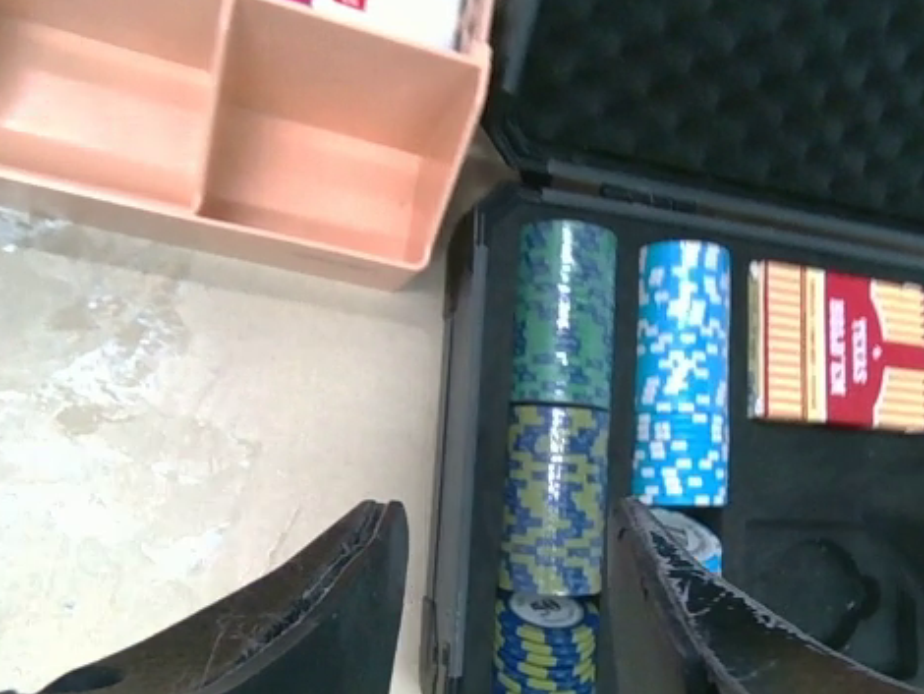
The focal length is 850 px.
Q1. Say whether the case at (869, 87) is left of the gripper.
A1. no

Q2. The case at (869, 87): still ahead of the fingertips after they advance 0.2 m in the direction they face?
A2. yes

